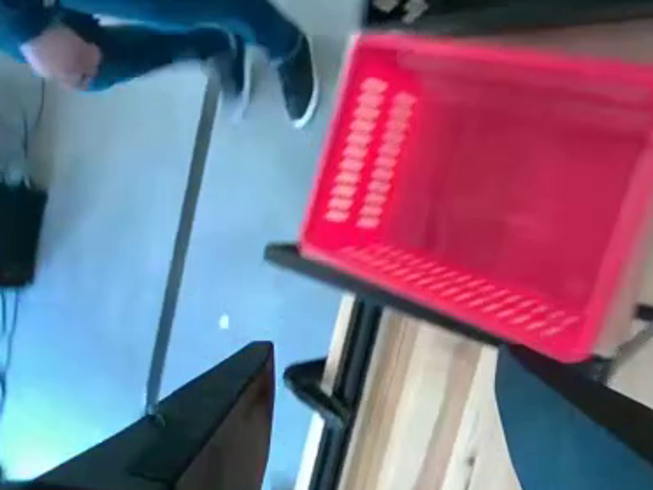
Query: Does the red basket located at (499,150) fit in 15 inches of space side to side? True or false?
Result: true
